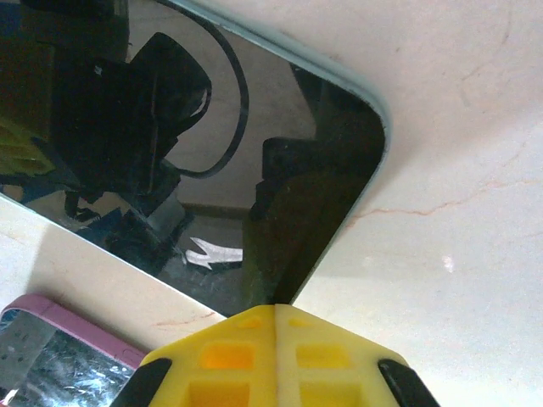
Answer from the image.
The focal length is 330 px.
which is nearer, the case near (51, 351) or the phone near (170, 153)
the phone
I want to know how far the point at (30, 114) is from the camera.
around 9.3 cm
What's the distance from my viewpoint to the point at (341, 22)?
around 7.5 cm
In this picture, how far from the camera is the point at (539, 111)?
around 7.5 cm
